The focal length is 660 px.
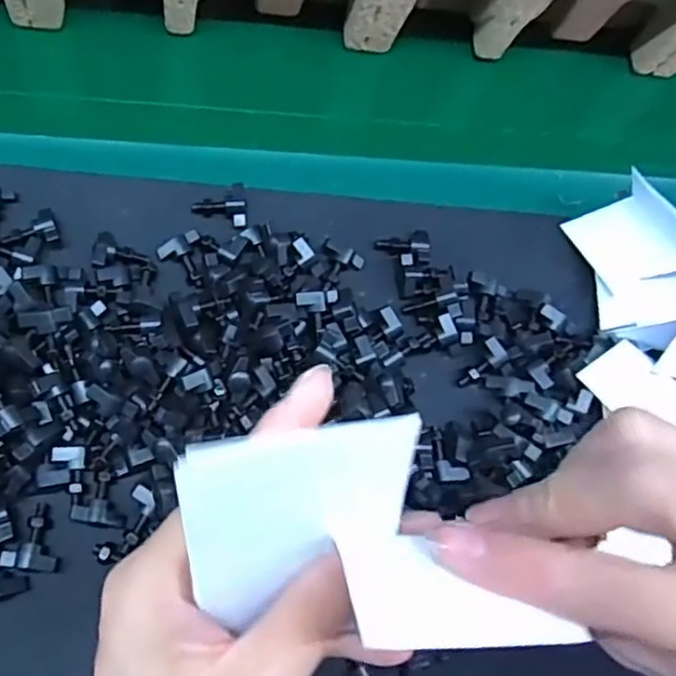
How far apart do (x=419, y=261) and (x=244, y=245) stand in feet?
0.342

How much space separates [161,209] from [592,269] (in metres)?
0.268

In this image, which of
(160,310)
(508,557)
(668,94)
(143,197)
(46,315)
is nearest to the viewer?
(508,557)

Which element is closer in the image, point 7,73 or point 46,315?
point 46,315

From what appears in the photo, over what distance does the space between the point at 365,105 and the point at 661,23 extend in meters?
0.219

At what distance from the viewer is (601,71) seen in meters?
0.541

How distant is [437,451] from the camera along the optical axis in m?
0.367

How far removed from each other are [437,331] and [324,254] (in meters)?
0.079

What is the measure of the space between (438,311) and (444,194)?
0.307 feet

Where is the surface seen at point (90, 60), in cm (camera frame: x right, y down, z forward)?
(-17.9, -20.2, 45.0)

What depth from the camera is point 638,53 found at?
0.513 m

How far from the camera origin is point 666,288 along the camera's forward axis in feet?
1.367

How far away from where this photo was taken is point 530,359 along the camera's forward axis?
15.70 inches

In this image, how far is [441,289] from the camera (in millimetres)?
393

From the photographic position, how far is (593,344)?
0.406 metres

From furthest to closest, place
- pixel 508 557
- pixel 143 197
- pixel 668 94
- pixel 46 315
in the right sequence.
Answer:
1. pixel 668 94
2. pixel 143 197
3. pixel 46 315
4. pixel 508 557

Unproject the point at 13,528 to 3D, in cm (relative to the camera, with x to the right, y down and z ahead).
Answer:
(-15.6, 9.1, 30.1)

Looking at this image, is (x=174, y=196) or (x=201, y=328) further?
(x=174, y=196)

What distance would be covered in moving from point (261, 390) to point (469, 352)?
12.8cm

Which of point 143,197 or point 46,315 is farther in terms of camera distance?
point 143,197

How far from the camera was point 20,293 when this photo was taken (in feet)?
1.047

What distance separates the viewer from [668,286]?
0.416 metres

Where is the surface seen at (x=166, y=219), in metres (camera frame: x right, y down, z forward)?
(-0.104, -0.072, 0.383)
